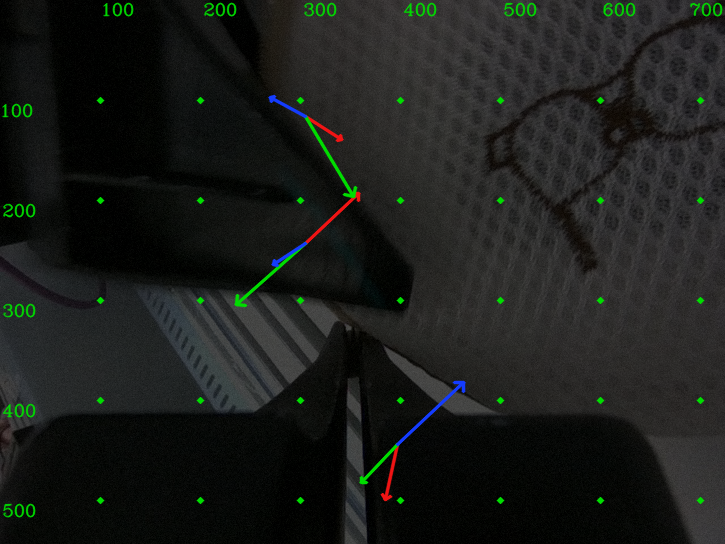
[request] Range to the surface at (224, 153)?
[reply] Looks like 9.3 centimetres.
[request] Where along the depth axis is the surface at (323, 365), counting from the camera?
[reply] The camera is 10.5 centimetres from the surface at (323, 365).
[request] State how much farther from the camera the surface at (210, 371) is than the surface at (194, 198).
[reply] The surface at (210, 371) is 27.9 centimetres farther back.
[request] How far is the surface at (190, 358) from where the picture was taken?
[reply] Somewhere near 39.2 centimetres.
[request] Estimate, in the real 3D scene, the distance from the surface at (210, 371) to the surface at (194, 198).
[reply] Roughly 31.0 centimetres in a straight line.
